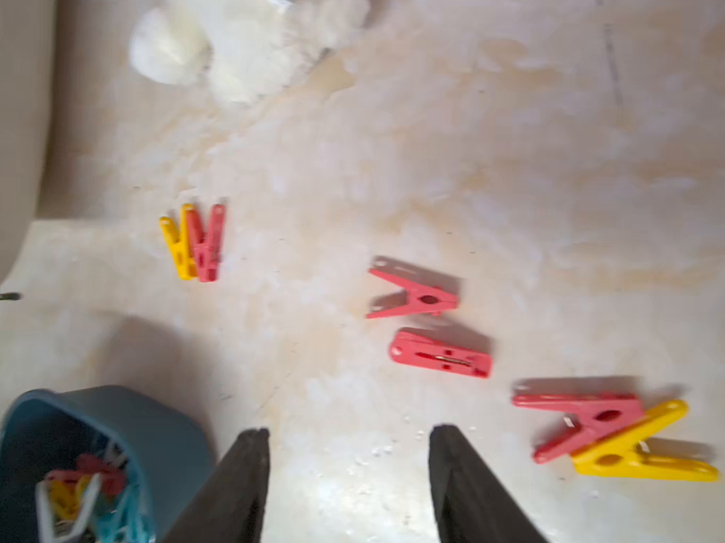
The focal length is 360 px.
If you read the photo like a line of Hebrew text, does the yellow clothespin @ (613, 458) come after or before the middle? Answer: before
In the camera image, the white plush toy is absent from which side of the red clothespin @ (414, 349): right or left? Answer: right
Should a stitched panorama frame go on the left or right edge to reveal more space on the white plush toy's side of the gripper? Answer: left
Which side of the yellow clothespin @ (613, 458), right or left in the camera view, faces away from the red clothespin @ (414, 349)? Answer: right
After turning the picture upside down, would the red clothespin @ (414, 349) end up nearer the top edge than the white plush toy? Answer: yes
